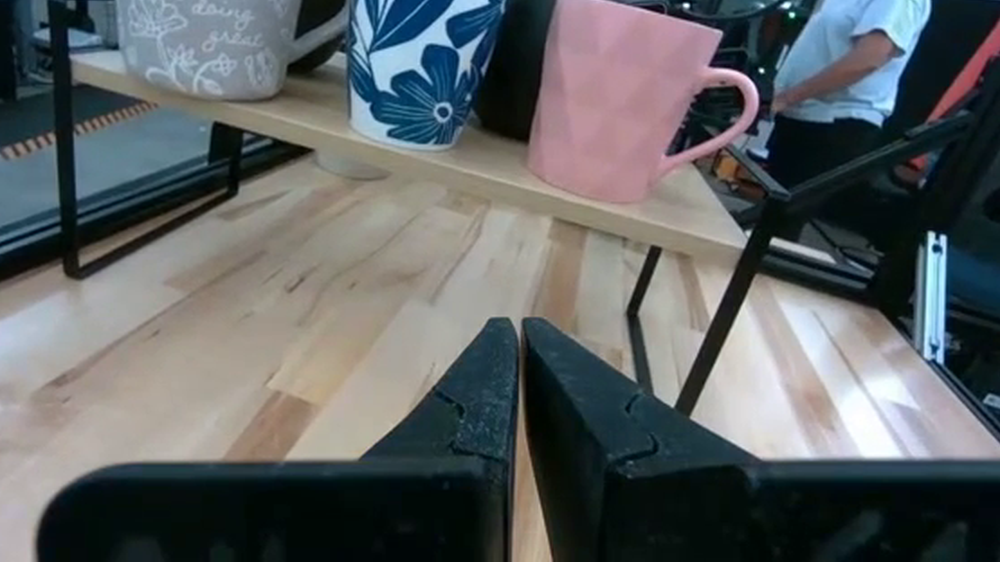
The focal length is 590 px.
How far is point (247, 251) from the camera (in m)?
0.485
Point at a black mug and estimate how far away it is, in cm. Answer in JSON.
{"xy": [509, 90], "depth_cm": 40.1}
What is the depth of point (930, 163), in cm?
68.7
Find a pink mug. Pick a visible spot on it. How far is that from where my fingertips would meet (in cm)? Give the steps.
Where the fingertips would meet: at (519, 345), depth ≈ 11.0 cm
Pink mug: at (629, 72), depth ≈ 29.1 cm
Ahead = object depth - fingertip depth = 29.1 - 11.0 = 18.1 cm
Right of the fingertips ≈ 7.2 cm
Down from the fingertips ≈ -10.4 cm
Distance = √(ahead² + right² + down²) = √(18.1² + 7.2² + (-10.4)²) = 22.1 cm
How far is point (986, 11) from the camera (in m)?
3.439
